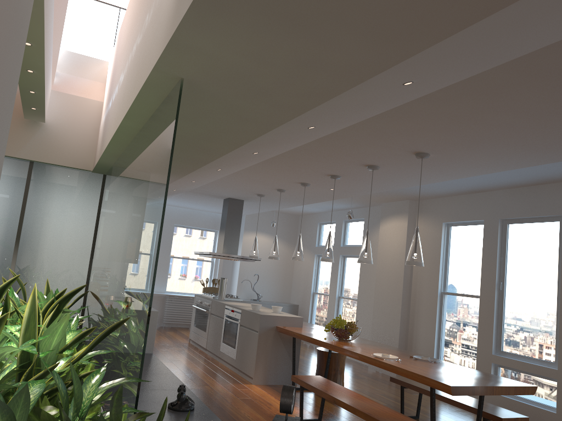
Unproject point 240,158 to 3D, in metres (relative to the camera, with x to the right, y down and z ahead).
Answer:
(-0.38, -0.49, 4.56)

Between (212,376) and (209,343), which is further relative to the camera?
(209,343)

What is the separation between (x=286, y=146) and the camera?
4.27 meters

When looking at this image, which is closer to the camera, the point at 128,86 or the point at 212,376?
the point at 128,86

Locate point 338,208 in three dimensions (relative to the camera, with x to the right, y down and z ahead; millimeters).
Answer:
(1092, -47, 9264)

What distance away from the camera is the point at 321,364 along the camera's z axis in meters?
6.13

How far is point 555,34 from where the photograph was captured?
2085 mm

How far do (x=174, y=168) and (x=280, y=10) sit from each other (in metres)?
3.30

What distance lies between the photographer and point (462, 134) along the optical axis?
366 cm

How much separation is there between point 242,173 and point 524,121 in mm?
3496

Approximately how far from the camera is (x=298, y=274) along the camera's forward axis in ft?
35.3

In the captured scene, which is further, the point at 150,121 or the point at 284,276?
the point at 284,276

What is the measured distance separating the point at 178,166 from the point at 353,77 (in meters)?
2.83

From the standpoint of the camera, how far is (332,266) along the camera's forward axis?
376 inches

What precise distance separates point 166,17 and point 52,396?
179cm

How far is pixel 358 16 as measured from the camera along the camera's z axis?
172cm

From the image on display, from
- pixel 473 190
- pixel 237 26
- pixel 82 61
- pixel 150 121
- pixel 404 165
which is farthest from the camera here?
pixel 473 190

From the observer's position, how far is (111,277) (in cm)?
373

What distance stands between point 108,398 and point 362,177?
13.1 ft

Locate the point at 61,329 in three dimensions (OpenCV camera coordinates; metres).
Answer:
(-1.08, 0.59, 2.40)

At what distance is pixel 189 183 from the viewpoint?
634 centimetres

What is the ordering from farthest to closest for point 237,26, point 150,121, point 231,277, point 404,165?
point 231,277 > point 404,165 > point 150,121 > point 237,26

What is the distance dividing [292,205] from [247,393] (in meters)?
3.71
